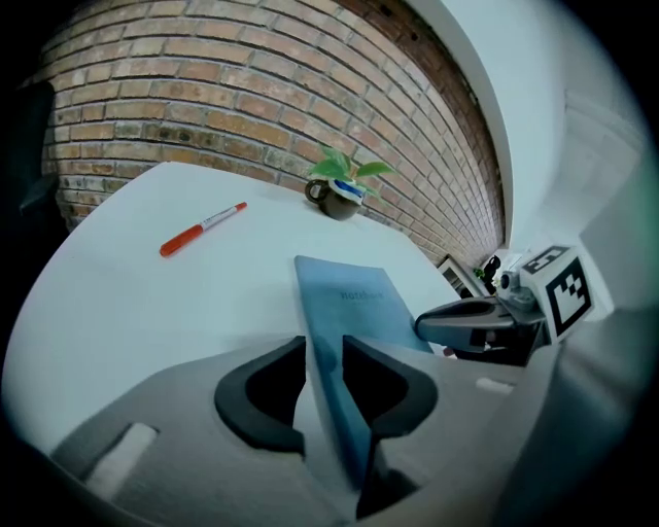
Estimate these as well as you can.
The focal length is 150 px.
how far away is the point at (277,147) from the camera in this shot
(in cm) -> The point at (277,147) sits about 36.7cm away.
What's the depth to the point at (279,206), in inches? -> Depth: 10.6in.
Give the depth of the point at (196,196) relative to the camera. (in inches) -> It's 7.0in away.
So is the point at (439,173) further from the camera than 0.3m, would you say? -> yes
